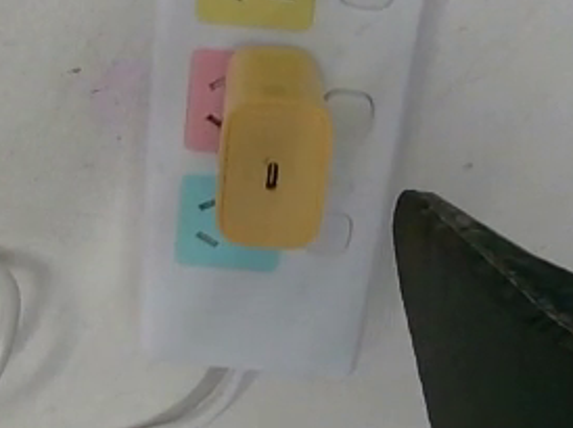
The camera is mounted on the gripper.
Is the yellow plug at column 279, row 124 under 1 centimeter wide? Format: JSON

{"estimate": false}

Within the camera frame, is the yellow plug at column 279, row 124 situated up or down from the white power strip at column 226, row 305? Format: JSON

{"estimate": "up"}

